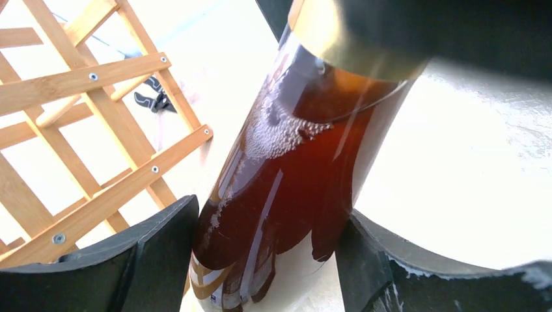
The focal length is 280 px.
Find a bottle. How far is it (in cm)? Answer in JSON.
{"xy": [276, 210], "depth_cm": 9.8}
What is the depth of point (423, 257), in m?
0.074
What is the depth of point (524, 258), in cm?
17.8
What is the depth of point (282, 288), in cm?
11.7
